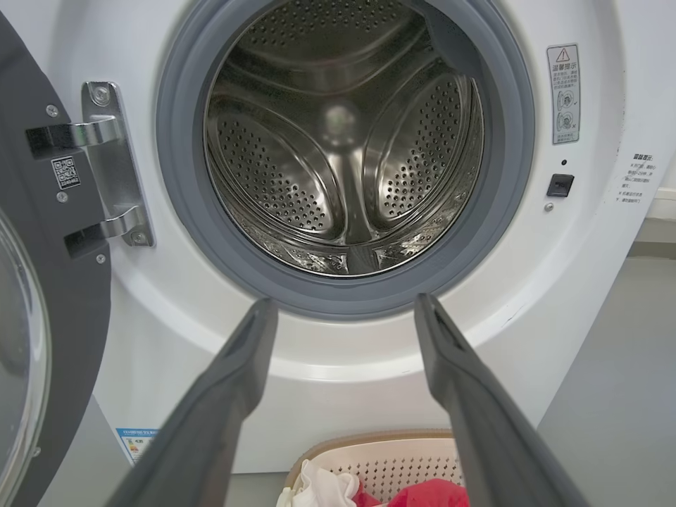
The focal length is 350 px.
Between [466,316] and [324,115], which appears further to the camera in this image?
[324,115]

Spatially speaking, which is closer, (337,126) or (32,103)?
(32,103)

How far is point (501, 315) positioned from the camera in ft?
1.215

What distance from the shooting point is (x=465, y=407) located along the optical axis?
0.222ft

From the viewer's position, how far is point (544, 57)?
25.0 cm

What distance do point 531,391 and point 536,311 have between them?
0.139 meters

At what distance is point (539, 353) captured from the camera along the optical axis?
0.394m

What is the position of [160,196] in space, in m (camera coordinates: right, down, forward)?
(-0.151, -0.049, 0.297)

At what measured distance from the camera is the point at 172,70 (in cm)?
24.6

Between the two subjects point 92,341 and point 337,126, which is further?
point 337,126

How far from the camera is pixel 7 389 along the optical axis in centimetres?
18.5

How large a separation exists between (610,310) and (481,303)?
0.756m

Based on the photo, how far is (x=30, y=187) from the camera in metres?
0.208

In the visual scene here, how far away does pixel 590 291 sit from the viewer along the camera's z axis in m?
0.350

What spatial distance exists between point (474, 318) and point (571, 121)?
0.718 feet

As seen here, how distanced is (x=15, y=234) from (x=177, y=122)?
12.8 centimetres

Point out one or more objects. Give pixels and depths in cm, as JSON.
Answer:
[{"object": "metal hinge", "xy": [106, 166], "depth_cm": 26.6}]

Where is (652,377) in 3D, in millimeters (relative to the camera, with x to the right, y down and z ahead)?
(658, 262, 669)
